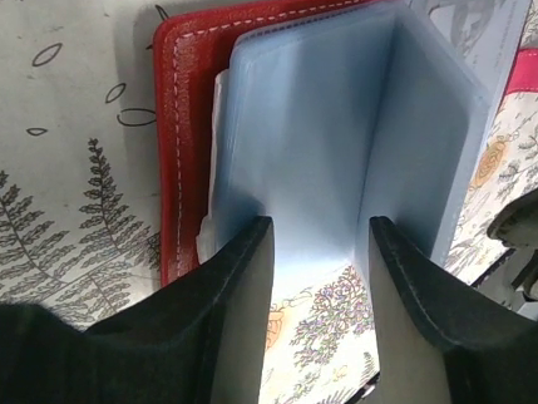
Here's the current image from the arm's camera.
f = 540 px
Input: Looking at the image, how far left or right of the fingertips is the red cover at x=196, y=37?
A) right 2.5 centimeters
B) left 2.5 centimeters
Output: B) left 2.5 centimeters
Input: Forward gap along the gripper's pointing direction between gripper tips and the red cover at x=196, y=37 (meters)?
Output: 0.005 meters
